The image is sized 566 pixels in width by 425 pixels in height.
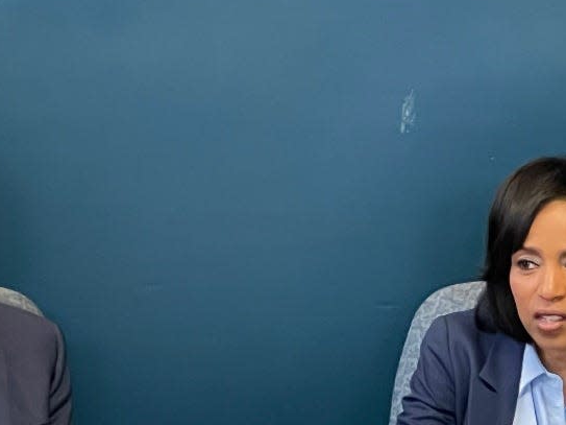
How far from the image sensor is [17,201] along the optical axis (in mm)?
3627

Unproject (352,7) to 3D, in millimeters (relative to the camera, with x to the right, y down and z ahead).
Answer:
(178, -522, 3678)

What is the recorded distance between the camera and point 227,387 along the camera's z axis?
12.3 ft

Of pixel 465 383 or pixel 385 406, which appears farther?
pixel 385 406

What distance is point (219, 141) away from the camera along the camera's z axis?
368 centimetres

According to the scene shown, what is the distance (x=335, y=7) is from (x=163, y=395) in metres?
1.10

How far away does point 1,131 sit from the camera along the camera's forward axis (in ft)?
11.8

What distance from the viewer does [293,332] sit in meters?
3.74

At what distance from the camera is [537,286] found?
124 inches

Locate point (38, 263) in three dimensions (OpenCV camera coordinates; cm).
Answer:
(-63, 13, 365)

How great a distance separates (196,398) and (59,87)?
2.89 feet

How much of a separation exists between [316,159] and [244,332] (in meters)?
0.49

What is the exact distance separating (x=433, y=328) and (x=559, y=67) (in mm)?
855

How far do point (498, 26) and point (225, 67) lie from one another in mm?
714

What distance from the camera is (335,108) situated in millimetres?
3696

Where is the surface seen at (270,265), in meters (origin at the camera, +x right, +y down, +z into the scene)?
(-0.03, 0.14, 3.72)

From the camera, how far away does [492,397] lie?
10.5 feet

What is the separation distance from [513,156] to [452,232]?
252mm

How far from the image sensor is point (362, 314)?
3.75 meters
